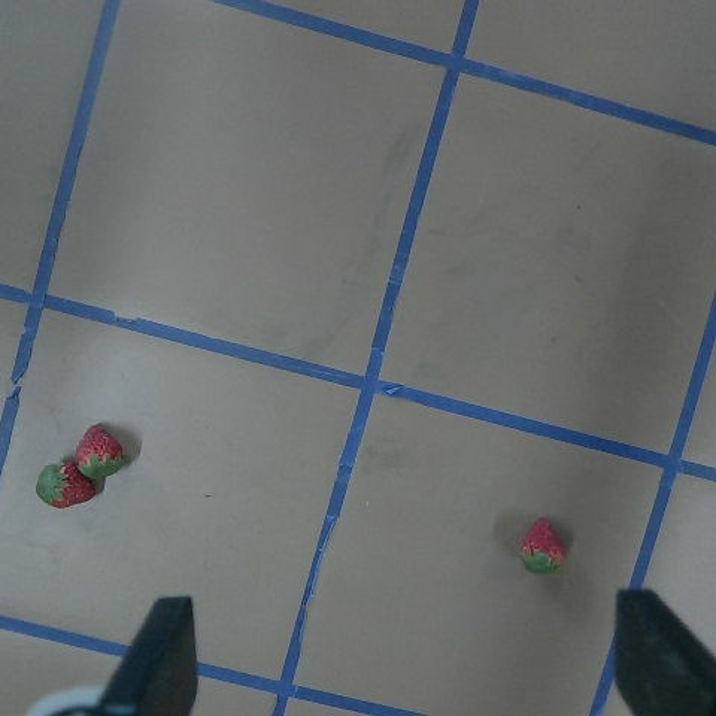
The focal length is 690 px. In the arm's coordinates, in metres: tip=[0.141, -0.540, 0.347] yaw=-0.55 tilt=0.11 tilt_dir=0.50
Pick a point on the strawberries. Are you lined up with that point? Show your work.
Strawberries: at (543, 545)
Going straight down, the gripper lands at: (344, 435)
Error right in the image: about 0.140 m
Error up in the image: about -0.081 m
Image right, in the arm's axes = (cos(yaw), sin(yaw)) = (cos(-0.55), sin(-0.55)) = (0.853, -0.523)
Image up, in the arm's axes = (-sin(yaw), cos(yaw)) = (0.523, 0.853)
Move = error right * image right + error up * image up = 0.140 * (0.853, -0.523) + (-0.081) * (0.523, 0.853) = (0.077, -0.142) m
Goal = tip + move = (0.141, -0.540) + (0.077, -0.142) = (0.218, -0.682) m
Distance to move = sqrt(0.077^2 + (-0.142)^2) = 0.162 m
Lined up (within 0.02 m)? 0.162 >= 0.02, so no
